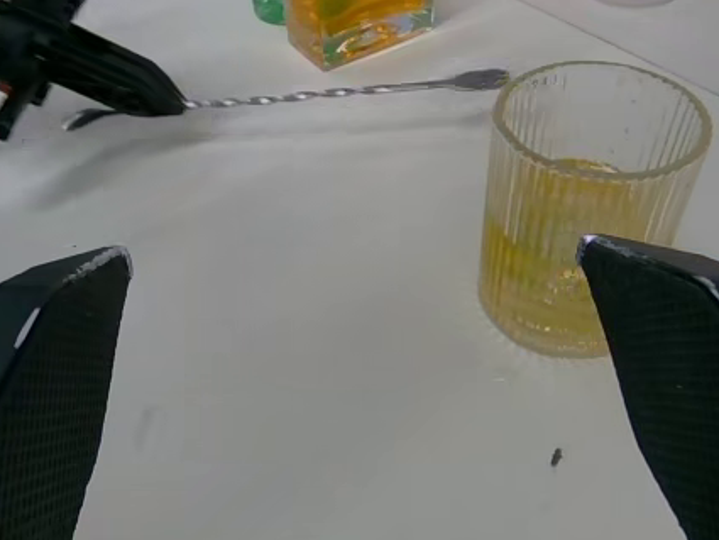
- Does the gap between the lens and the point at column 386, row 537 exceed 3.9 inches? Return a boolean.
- True
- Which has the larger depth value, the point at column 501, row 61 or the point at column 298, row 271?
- The point at column 501, row 61.
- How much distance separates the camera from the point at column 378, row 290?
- ~11.9 inches.
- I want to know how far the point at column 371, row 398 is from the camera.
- ~10.5 inches.
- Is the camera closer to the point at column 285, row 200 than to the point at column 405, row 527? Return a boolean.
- False
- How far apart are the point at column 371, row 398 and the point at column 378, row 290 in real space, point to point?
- ~2.2 inches.
